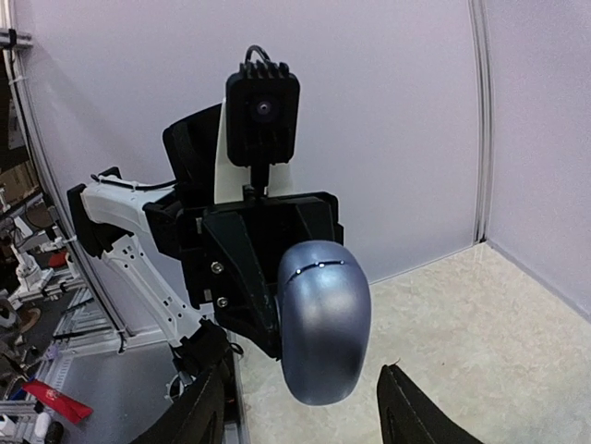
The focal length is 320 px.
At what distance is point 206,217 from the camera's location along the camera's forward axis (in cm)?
15.7

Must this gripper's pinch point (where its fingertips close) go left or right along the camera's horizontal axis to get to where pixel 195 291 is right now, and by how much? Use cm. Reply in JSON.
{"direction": "left", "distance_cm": 6.3}

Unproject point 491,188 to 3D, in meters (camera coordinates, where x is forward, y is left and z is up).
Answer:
(0.753, -0.538, 0.090)

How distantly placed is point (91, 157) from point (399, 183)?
2.209 feet

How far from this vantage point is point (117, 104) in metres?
0.499

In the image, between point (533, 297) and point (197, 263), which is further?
point (533, 297)

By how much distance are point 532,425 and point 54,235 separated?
106.6 centimetres

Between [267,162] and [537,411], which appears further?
[537,411]

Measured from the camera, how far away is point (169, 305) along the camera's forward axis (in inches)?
17.96

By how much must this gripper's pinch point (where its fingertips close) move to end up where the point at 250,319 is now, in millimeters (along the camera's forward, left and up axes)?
(46, 22, 7)

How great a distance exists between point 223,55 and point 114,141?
0.266 meters

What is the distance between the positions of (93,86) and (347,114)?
0.509 meters

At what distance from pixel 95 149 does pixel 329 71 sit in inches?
19.10

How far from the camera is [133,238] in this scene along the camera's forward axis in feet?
1.496

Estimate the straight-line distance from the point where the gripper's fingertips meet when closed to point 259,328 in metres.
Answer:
0.029

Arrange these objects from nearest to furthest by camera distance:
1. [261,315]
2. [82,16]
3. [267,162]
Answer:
1. [261,315]
2. [267,162]
3. [82,16]

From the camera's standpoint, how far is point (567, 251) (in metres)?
0.523

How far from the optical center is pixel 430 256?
82.5 cm

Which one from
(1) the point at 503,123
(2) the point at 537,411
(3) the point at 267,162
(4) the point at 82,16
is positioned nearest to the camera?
(3) the point at 267,162

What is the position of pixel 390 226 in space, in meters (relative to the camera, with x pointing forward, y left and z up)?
(0.748, -0.228, -0.013)

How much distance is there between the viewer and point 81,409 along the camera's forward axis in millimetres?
472

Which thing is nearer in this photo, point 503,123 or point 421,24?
point 421,24

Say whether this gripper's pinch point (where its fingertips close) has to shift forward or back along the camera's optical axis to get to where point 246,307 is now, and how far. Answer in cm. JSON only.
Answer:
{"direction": "forward", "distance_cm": 6.3}

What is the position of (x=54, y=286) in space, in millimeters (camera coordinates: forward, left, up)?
(943, 927, -250)

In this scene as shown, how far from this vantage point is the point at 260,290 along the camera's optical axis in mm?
122

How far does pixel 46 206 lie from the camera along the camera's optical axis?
1.691 ft

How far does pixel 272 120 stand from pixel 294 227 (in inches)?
2.41
